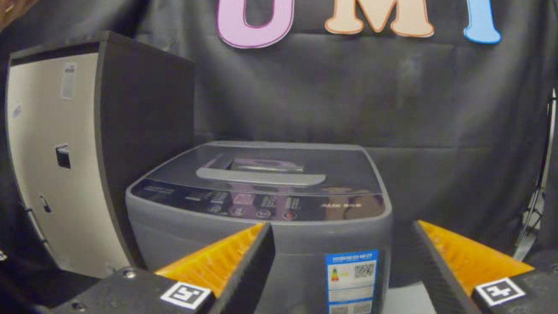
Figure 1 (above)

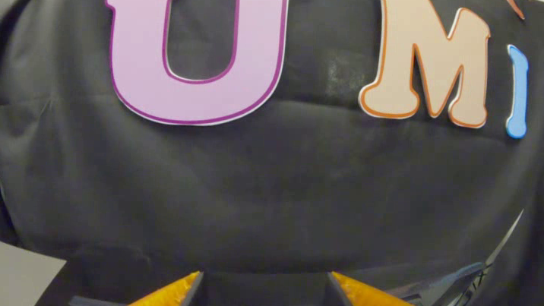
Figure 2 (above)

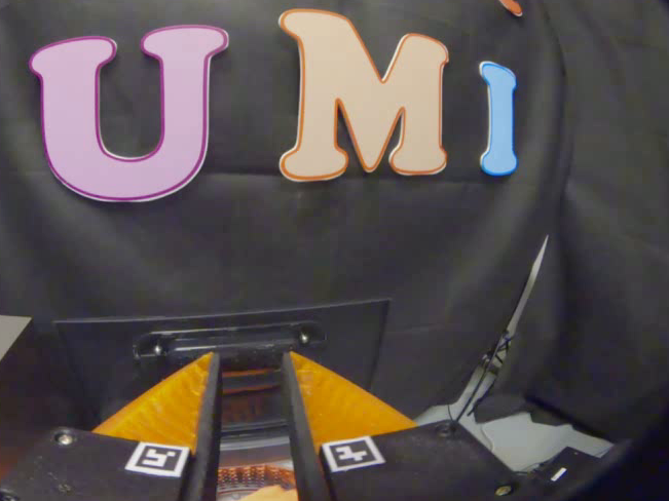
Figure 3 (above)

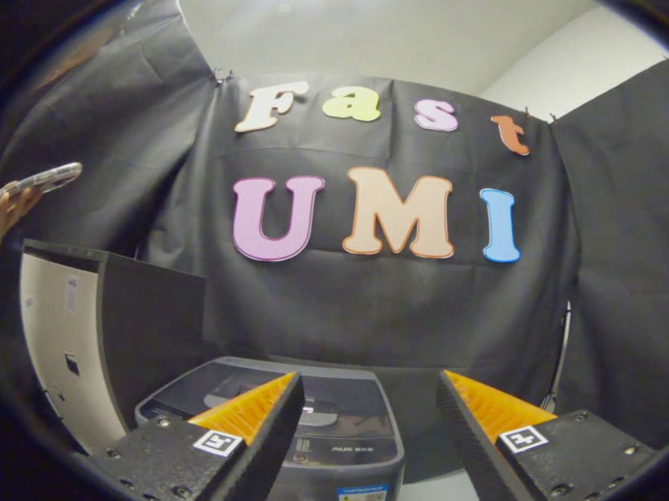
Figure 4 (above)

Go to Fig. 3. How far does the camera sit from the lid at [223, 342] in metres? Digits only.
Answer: 0.290
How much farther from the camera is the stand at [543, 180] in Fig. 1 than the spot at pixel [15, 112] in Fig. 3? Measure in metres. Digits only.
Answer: 0.457
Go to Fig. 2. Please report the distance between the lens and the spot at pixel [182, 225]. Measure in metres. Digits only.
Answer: 0.399
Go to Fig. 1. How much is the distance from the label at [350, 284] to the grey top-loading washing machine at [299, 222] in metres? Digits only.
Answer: 0.145
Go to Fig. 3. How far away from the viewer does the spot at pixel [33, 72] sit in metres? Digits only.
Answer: 0.278
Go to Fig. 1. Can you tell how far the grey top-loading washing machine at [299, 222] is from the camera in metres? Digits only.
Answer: 0.337
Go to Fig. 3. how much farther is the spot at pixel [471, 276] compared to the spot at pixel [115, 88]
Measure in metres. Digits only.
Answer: 0.407
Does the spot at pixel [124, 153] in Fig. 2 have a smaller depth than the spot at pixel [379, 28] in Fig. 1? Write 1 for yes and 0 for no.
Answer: 1
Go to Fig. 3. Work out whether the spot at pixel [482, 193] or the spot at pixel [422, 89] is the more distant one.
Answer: spot at pixel [482, 193]
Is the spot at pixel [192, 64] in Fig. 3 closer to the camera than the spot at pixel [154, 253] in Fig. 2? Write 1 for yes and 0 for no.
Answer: 1
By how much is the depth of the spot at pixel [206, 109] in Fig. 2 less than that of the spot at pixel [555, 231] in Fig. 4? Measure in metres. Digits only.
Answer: 0.416
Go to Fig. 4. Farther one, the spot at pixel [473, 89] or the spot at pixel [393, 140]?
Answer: spot at pixel [473, 89]
